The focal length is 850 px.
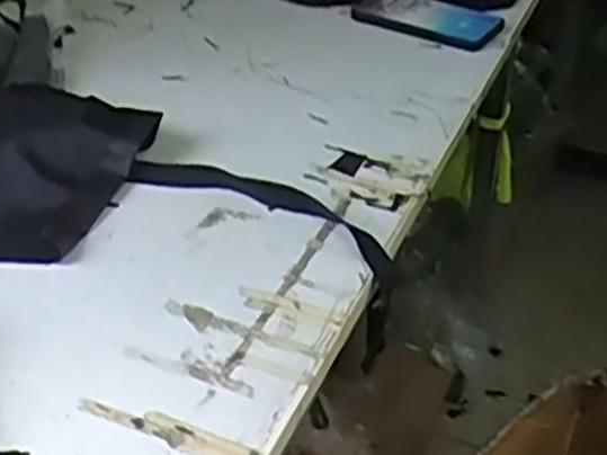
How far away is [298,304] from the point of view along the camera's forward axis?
0.611m

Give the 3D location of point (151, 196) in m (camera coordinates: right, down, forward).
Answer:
(-0.128, -0.026, 0.707)

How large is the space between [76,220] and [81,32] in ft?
1.150

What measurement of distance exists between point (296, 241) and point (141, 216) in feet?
0.425

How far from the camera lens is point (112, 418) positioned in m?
0.533

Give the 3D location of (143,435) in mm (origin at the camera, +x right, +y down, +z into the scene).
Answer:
(-99, 129, 523)

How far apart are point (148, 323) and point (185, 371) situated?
0.054 meters

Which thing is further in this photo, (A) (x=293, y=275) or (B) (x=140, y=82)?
(B) (x=140, y=82)

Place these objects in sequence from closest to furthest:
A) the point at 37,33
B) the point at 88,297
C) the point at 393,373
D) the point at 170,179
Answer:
the point at 88,297 → the point at 170,179 → the point at 37,33 → the point at 393,373

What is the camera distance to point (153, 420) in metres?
0.531

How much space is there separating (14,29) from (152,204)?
27.4cm

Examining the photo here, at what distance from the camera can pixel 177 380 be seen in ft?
1.831

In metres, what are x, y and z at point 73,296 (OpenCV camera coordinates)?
(-0.169, 0.051, 0.616)

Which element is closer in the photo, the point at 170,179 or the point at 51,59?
the point at 170,179

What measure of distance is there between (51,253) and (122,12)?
1.397 feet

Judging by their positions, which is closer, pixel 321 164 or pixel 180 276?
pixel 180 276

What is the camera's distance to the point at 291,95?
83.0 centimetres

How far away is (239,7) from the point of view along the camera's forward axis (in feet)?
3.187

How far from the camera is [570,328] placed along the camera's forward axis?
1.434 m

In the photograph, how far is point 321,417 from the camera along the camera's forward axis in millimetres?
1119

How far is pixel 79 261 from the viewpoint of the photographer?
643mm

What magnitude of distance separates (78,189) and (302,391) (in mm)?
272

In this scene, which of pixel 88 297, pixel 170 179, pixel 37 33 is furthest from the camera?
pixel 37 33
